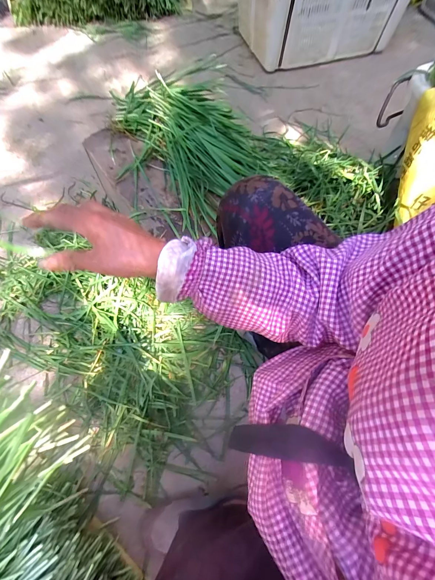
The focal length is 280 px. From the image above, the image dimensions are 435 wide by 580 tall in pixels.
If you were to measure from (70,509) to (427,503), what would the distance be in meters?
0.624

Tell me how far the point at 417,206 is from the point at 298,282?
53.8 centimetres

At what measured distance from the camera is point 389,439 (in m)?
0.144

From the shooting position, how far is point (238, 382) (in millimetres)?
658

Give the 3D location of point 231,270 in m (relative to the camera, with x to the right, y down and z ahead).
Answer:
(0.015, -0.020, 0.291)

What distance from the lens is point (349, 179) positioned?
774 mm

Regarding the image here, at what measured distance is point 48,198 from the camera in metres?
0.851

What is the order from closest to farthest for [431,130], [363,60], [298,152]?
[431,130] → [298,152] → [363,60]

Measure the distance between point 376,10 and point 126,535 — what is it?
6.863 ft

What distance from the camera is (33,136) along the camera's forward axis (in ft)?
3.152

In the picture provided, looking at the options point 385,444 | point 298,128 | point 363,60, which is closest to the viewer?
point 385,444

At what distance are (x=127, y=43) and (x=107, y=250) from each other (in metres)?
1.246

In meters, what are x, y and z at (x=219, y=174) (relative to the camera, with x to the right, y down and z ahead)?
(0.005, -0.254, 0.605)

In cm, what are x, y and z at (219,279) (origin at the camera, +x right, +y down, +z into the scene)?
(0.2, -1.1, 29.4)

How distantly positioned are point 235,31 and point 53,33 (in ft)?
2.488

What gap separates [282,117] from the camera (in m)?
1.080

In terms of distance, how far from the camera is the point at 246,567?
267 mm

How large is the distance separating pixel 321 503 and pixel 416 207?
668 mm

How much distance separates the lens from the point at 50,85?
103.7cm

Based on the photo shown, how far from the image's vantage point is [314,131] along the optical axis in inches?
42.65

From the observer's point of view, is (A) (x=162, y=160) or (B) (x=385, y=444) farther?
(A) (x=162, y=160)

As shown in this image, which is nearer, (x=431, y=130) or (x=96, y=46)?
(x=431, y=130)

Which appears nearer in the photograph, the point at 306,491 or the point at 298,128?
the point at 306,491
